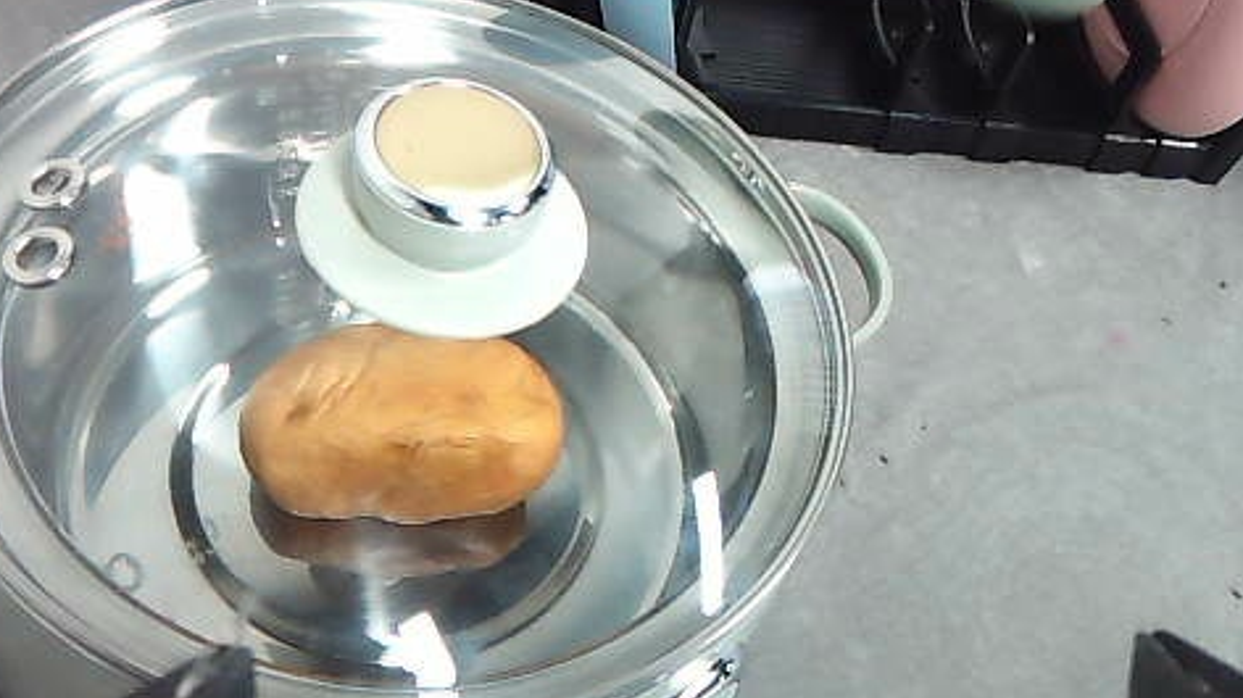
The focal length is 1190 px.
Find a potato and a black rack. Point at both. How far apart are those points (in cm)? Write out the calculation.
Potato: pixel (380, 422), depth ≈ 34.4 cm
Black rack: pixel (872, 56), depth ≈ 63.9 cm
Difference in the image plane ≈ 26.0 cm
Depth difference = 63.9 - 34.4 = 29.5 cm
Distance = √(difference in the image plane² + depth difference²) = √(26.0² + 29.5²) = 39.3 cm
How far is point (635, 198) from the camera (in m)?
0.407
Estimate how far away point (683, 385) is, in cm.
41.9
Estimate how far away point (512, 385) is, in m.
0.363
